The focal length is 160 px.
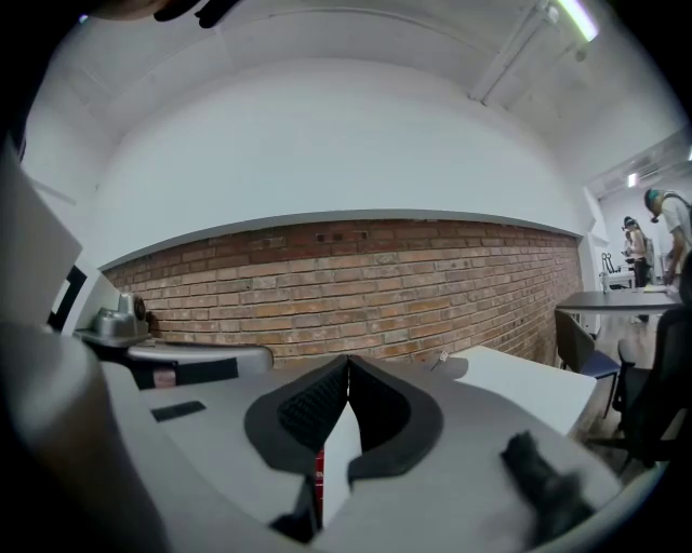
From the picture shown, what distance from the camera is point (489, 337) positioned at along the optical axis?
72.9 cm

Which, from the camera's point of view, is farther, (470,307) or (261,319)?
(470,307)

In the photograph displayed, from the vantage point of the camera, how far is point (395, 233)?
742 mm

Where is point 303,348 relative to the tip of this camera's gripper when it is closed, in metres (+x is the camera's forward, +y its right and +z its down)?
(0.544, -0.185, 0.255)

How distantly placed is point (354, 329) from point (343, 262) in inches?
11.52

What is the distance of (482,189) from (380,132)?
62.5cm

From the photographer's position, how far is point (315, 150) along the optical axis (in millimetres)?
609

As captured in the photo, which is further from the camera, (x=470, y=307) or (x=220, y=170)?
(x=470, y=307)

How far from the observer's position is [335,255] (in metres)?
0.707

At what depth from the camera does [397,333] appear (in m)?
0.690

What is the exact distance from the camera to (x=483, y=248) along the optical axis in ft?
2.576

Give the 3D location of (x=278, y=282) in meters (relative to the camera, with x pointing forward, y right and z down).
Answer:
(0.674, -0.303, 0.027)

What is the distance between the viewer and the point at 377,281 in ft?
2.327

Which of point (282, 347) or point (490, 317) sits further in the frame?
point (490, 317)

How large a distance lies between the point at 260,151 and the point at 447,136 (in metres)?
1.034

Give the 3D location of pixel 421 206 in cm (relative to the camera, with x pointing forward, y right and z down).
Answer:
(62.1, 30.4, -29.2)

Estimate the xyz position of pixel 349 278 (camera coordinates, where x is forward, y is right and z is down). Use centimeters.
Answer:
(70.1, 0.6, 0.8)

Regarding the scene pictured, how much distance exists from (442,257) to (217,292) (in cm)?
110.3

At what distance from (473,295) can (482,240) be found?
1.121ft

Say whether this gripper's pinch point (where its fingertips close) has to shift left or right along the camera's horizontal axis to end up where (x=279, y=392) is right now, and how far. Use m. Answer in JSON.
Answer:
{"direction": "left", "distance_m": 0.022}

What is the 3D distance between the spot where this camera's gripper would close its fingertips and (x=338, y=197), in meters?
0.605

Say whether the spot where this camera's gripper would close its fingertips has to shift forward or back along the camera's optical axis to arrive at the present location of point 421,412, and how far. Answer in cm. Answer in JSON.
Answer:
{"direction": "back", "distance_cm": 6.2}

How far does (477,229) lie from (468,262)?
0.233m

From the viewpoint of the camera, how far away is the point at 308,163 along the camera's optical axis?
599 millimetres

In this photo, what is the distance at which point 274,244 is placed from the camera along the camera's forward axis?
69.0 cm
